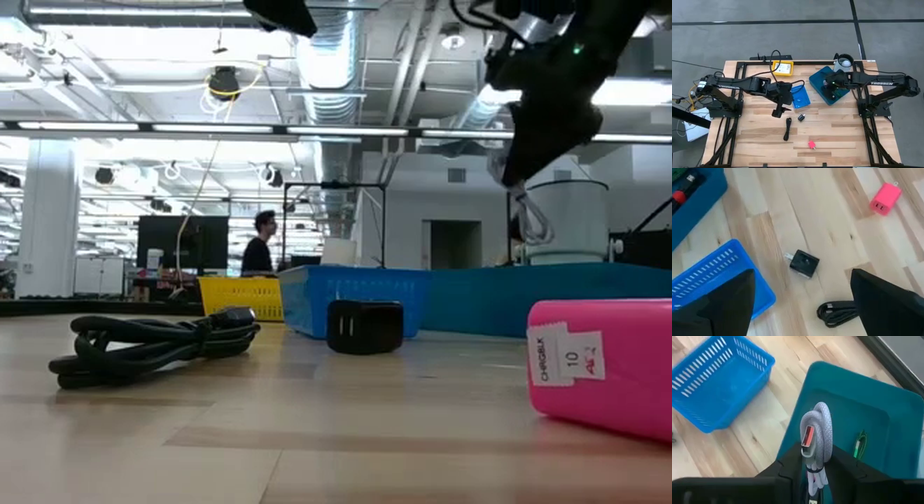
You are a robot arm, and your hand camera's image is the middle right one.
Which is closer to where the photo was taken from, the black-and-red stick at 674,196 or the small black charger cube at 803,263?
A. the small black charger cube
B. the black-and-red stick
A
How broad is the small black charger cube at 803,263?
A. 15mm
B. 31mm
B
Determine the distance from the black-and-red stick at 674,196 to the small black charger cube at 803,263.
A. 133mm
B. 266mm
B
